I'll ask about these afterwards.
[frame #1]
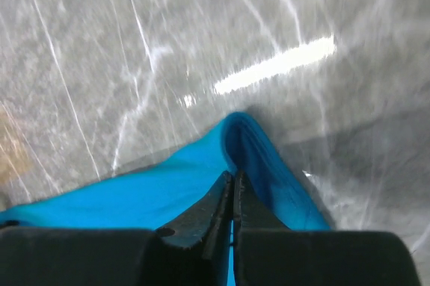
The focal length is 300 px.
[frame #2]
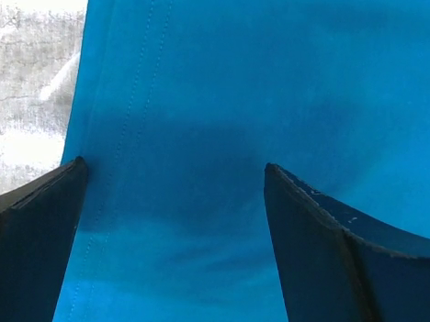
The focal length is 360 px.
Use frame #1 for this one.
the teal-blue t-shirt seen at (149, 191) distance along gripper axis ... 0.03 meters
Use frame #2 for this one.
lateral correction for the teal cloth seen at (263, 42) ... right
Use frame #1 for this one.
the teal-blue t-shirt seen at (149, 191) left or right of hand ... left
